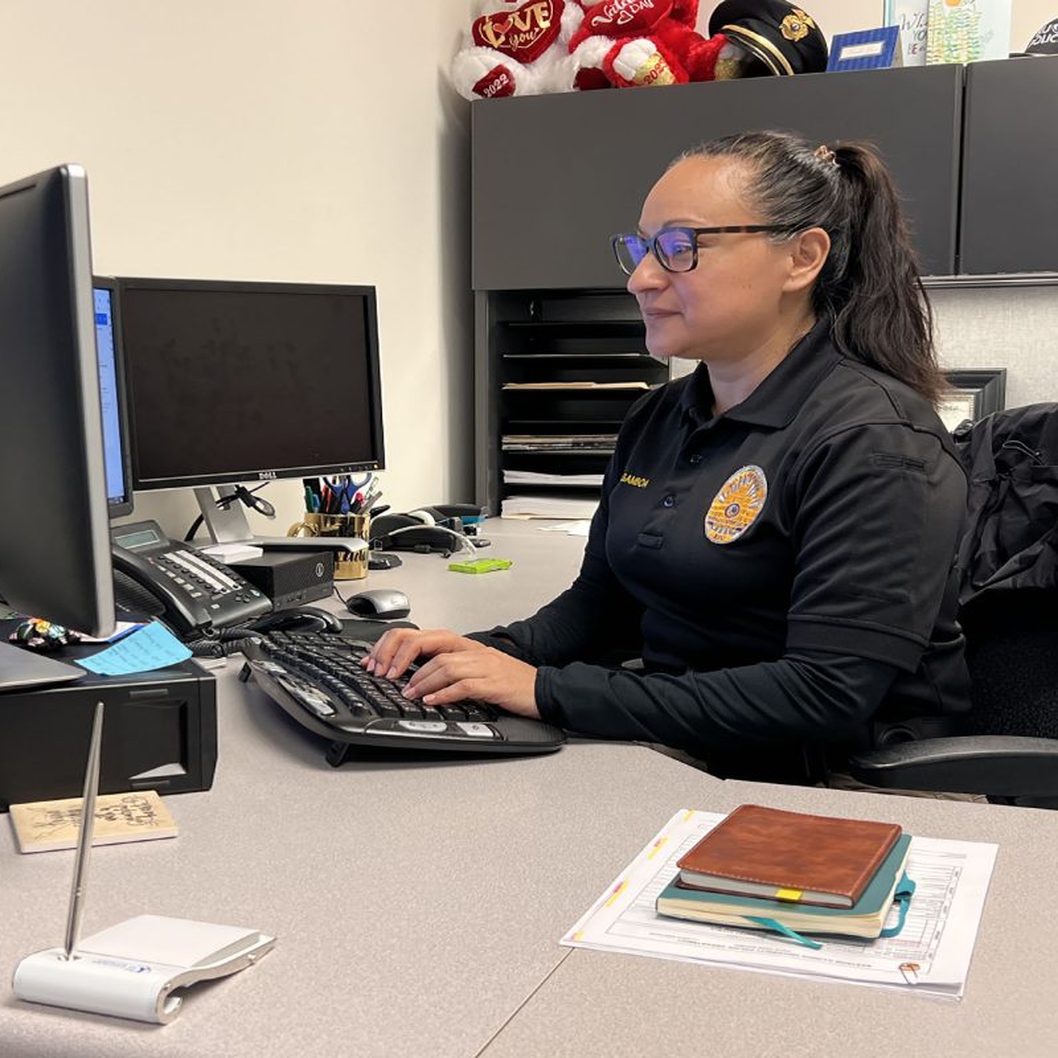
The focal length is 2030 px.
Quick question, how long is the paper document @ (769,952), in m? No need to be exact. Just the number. 0.28
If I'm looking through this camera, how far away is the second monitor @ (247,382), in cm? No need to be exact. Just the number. 285
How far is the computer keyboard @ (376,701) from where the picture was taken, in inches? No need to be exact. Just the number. 75
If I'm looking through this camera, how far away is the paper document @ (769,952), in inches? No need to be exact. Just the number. 56
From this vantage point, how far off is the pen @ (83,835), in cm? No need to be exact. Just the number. 139
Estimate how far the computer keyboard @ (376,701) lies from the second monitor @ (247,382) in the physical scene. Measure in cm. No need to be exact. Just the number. 104
